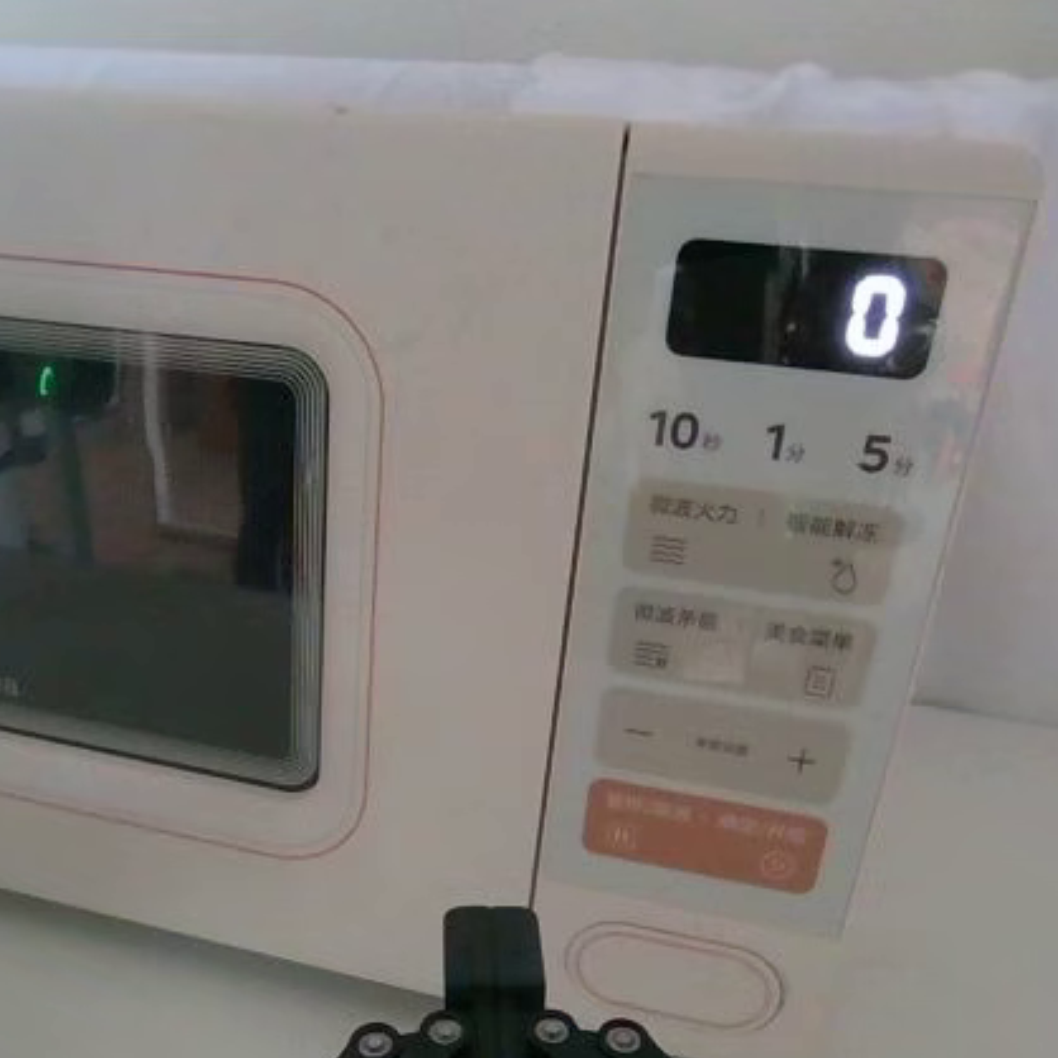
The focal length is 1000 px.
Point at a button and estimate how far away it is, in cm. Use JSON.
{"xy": [677, 980], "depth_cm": 27.2}
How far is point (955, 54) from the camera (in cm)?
49.9
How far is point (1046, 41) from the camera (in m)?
0.489
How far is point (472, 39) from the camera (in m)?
0.545
